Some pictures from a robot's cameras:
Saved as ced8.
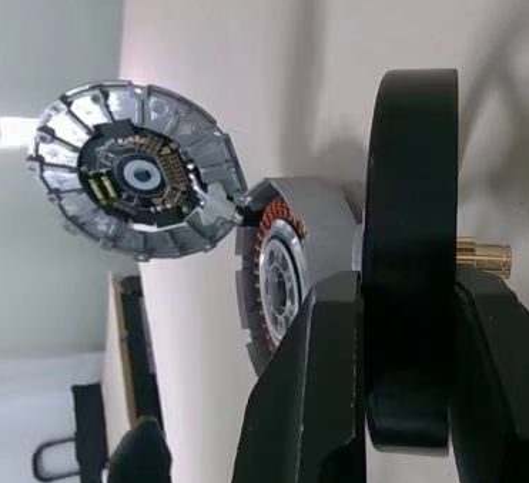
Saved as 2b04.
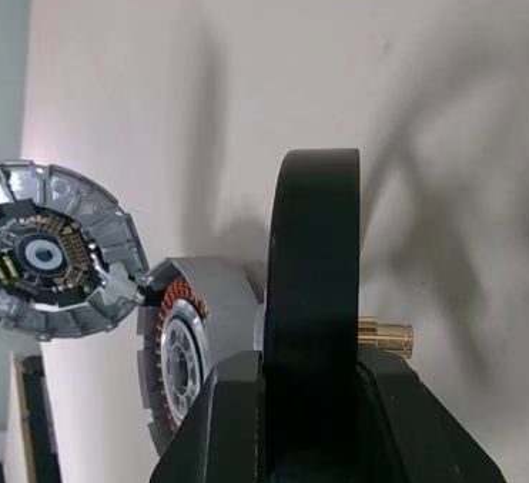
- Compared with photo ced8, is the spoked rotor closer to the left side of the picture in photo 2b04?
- Yes.
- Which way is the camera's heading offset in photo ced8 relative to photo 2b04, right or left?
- Left.
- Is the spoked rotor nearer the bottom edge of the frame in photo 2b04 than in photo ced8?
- Yes.
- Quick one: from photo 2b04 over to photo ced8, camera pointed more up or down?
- Down.
